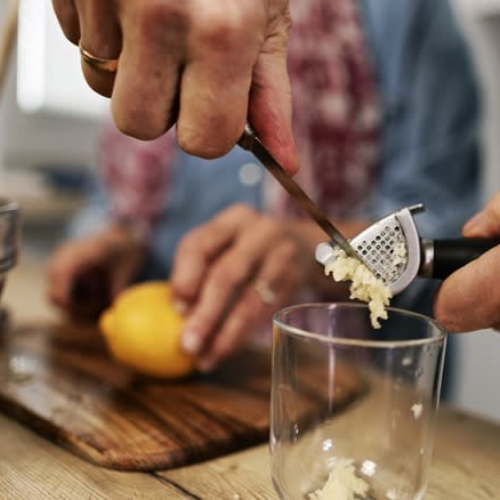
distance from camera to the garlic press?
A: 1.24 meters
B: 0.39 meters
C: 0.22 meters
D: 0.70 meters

B

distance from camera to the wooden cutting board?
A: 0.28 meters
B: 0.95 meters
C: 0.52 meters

C

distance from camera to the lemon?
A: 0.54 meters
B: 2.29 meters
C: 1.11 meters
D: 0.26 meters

A

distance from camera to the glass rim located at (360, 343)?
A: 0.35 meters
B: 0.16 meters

A

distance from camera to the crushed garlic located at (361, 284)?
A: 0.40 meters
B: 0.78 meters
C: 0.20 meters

A

